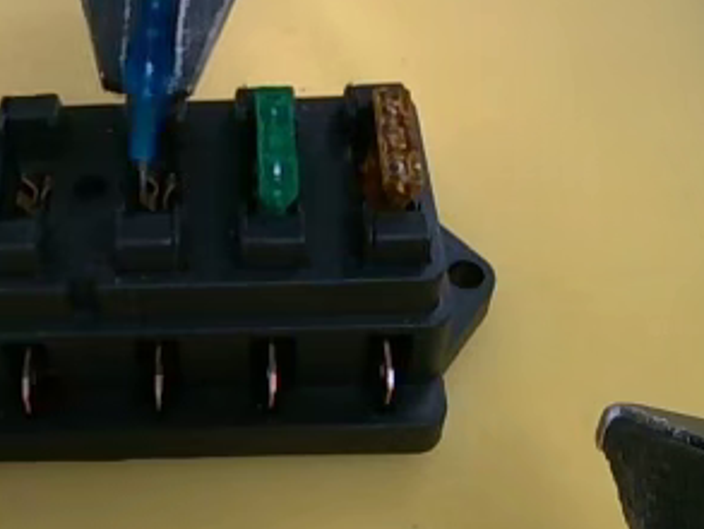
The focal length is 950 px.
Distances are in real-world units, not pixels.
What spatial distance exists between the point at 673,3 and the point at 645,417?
13.3 centimetres

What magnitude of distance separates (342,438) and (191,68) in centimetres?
5.1

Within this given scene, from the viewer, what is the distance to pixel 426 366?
0.403ft

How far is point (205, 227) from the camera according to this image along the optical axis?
0.391 ft

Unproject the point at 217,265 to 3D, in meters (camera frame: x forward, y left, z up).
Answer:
(0.115, 0.016, 0.000)

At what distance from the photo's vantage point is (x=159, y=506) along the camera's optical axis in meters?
0.121

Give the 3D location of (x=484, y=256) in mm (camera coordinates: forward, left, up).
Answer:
(153, -20, 1)

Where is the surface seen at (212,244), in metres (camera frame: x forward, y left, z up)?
(0.117, 0.017, 0.002)

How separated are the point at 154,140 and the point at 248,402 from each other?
0.036 m

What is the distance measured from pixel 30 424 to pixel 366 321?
0.046 meters

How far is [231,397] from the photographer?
123 mm

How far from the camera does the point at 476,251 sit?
15.4 cm

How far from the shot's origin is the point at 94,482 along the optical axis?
12.3cm

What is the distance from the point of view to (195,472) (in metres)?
0.126

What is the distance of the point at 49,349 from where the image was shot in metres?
0.115

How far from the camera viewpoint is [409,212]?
118 millimetres

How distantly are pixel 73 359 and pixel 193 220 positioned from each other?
0.023 m

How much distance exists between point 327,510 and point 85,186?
0.054 metres
